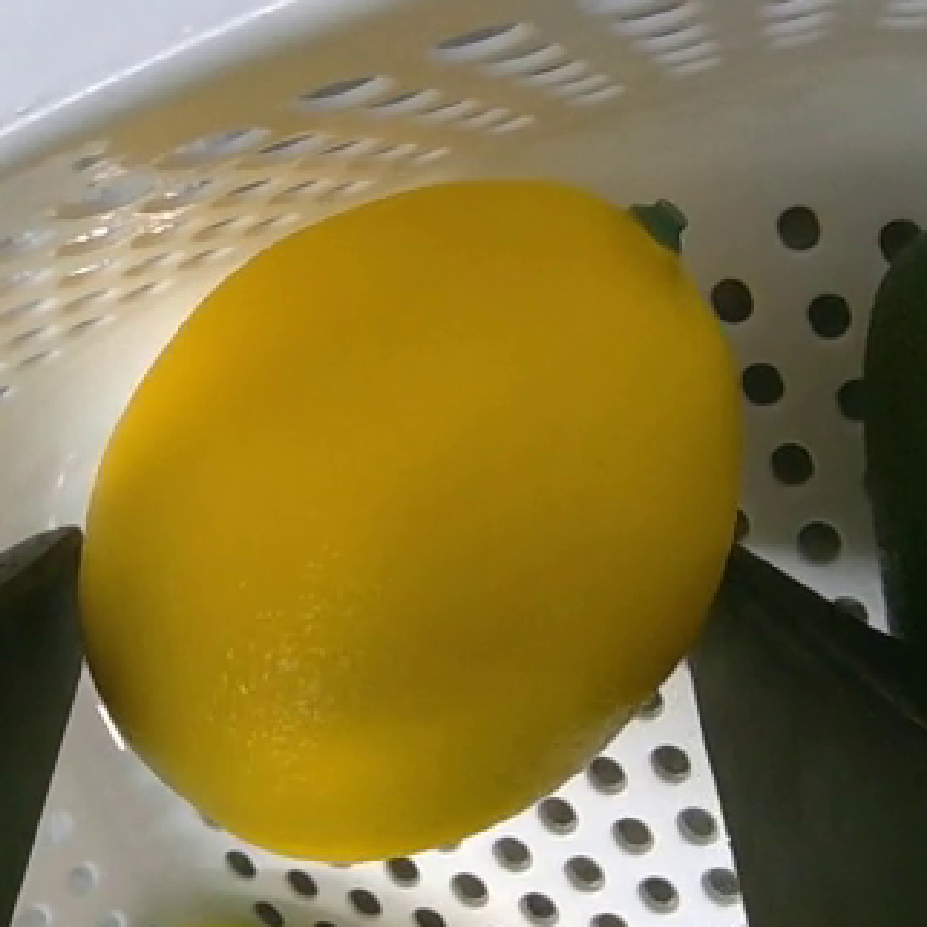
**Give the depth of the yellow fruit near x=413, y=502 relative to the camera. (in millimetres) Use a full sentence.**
The z-distance from the camera to the yellow fruit near x=413, y=502 is 109 mm.

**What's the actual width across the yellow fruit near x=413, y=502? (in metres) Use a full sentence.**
A gripper closing on the yellow fruit near x=413, y=502 needs an opening of about 0.080 m.

